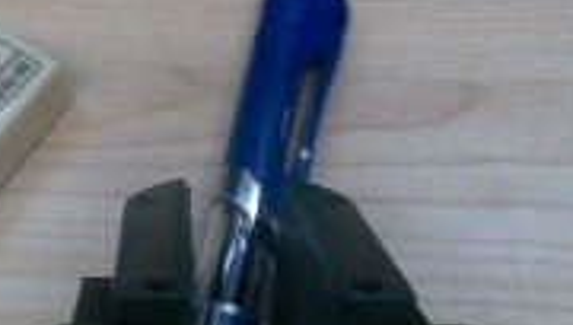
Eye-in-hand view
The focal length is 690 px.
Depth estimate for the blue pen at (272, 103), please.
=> 10.1 cm
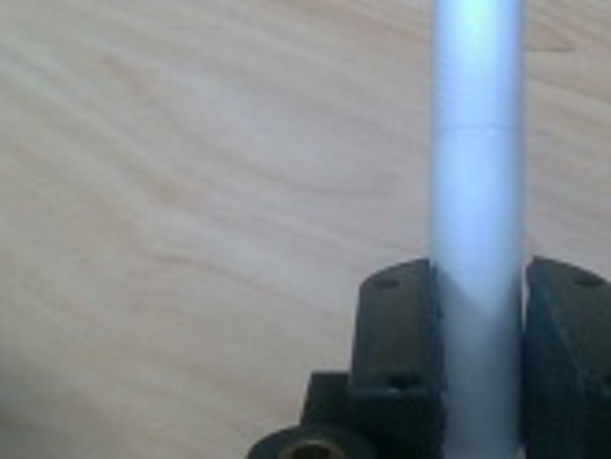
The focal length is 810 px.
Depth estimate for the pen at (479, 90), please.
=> 9.9 cm
